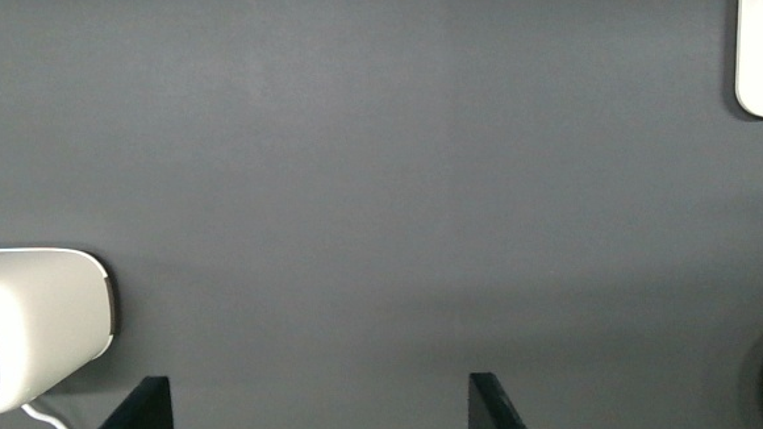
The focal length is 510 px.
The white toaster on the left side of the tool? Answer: Yes
